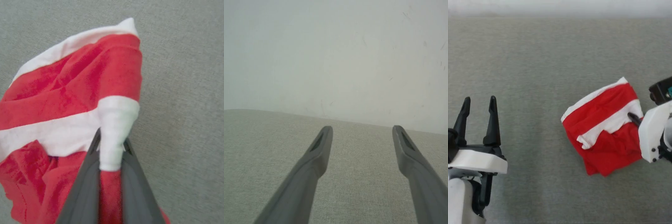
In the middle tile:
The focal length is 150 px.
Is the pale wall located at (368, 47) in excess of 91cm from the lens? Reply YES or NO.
NO

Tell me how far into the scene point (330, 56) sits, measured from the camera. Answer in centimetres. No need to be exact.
52

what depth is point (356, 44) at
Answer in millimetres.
491

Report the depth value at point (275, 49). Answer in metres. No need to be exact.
0.54

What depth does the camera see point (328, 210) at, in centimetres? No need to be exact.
21

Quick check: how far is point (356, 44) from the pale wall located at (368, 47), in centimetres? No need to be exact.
4

